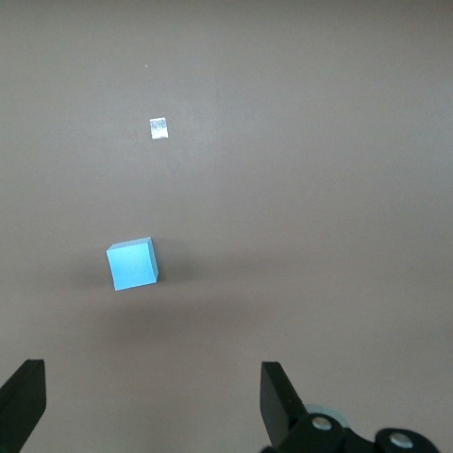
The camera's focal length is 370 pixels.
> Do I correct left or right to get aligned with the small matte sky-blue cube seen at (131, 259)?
left
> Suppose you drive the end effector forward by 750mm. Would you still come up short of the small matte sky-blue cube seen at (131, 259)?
no
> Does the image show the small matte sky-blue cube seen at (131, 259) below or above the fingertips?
above
